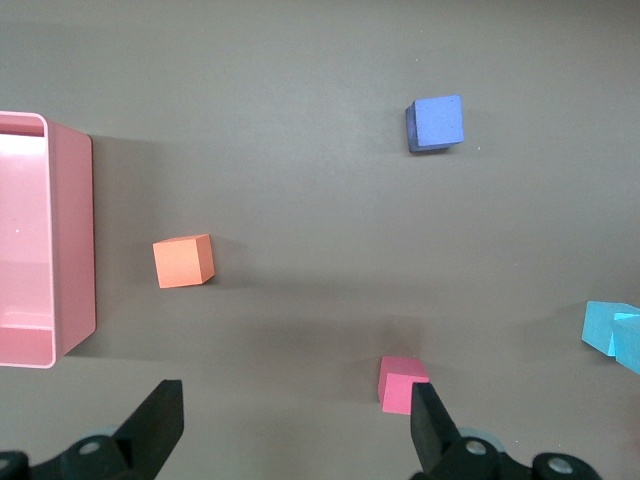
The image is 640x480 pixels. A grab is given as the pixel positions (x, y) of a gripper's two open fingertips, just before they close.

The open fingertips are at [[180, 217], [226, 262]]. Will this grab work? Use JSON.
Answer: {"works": false, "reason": "slips"}

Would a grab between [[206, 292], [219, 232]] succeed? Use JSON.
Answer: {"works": false, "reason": "slips"}

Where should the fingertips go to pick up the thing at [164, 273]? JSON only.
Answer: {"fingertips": [[162, 237], [207, 283]]}

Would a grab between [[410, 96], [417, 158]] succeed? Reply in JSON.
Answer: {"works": true}

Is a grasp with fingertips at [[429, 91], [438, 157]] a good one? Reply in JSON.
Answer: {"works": true}

